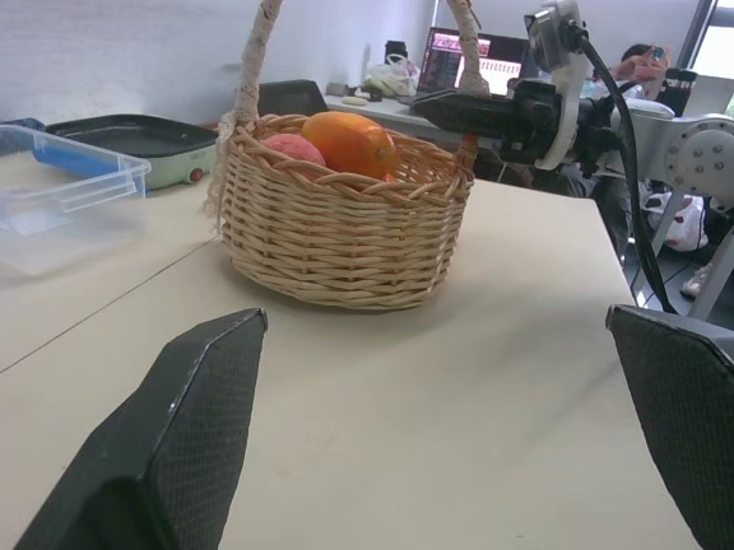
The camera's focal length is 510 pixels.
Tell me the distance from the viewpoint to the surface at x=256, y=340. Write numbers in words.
Ninety-five millimetres.
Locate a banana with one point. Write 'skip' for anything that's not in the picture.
skip
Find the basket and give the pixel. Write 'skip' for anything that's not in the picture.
x=343, y=228
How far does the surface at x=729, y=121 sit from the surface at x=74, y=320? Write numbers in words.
Four hundred seventy-two millimetres.
